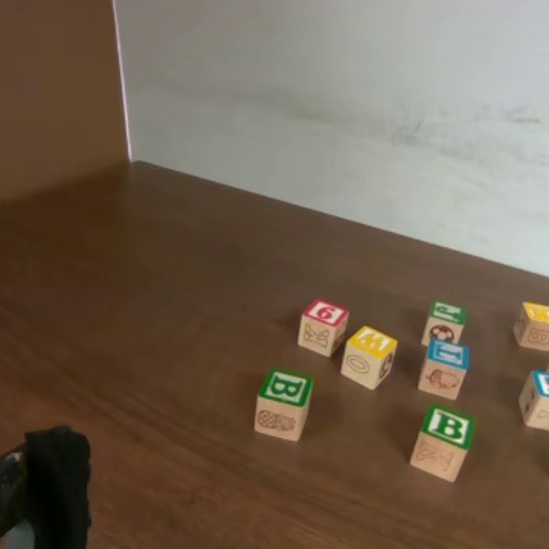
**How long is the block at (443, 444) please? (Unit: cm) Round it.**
4

